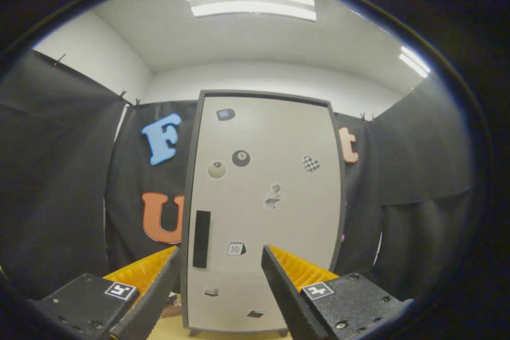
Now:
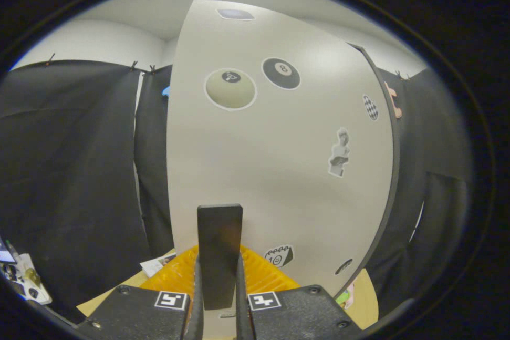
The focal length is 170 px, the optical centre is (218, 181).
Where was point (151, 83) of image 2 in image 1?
[133, 117]
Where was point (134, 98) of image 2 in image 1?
[114, 129]
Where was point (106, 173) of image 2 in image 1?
[78, 198]
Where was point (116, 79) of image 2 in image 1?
[104, 105]
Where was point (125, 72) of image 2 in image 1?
[113, 100]
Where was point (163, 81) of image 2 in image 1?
[145, 118]
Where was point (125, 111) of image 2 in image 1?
[105, 141]
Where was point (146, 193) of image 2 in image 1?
[111, 223]
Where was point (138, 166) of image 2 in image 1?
[107, 196]
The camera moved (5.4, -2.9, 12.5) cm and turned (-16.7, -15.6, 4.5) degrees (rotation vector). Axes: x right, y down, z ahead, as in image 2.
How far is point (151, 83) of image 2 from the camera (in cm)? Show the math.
Same point in image 1: (133, 117)
Lens distortion: too large to triangulate
Depth by eye ≈ 90.7 cm
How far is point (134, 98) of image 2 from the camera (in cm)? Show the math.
Same point in image 1: (114, 129)
Lens distortion: too large to triangulate
Depth by eye ≈ 93.9 cm
